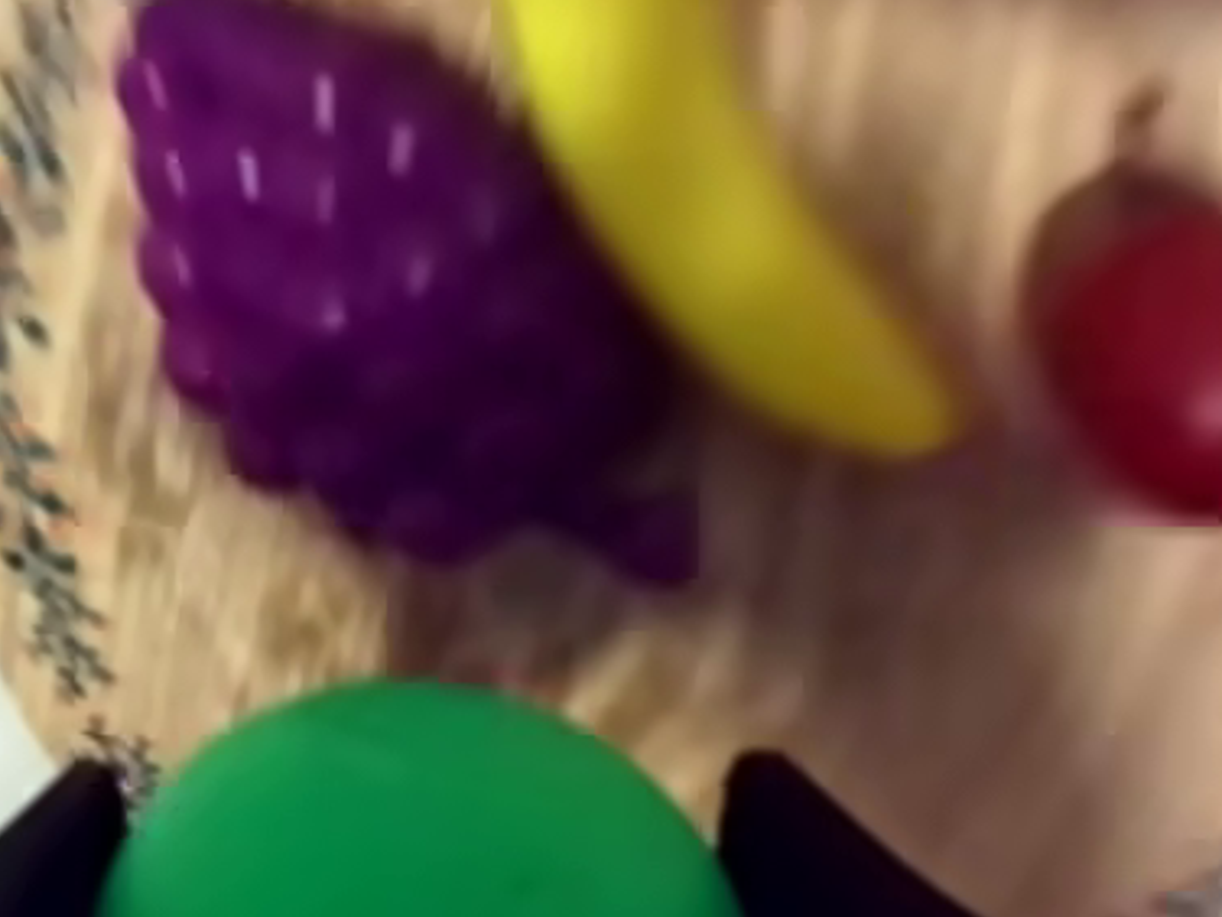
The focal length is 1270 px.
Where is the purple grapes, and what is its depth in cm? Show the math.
Location: (372, 294)
Edge pixels: (213, 422), (554, 190)
Span in pixels = sqrt((554 - 213)^2 + (422 - 190)^2) = 412 px
Physical span: about 6.4 cm
Distance from the camera = focal length * physical span / span in pixels = 1270 * 6.4 / 412 = 19.7 cm
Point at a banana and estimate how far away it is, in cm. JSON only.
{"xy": [693, 160], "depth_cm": 17.1}
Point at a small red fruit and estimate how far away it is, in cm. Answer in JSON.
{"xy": [1184, 343], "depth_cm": 15.3}
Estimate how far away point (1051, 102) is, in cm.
18.2
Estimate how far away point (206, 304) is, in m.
0.187
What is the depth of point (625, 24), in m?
0.167
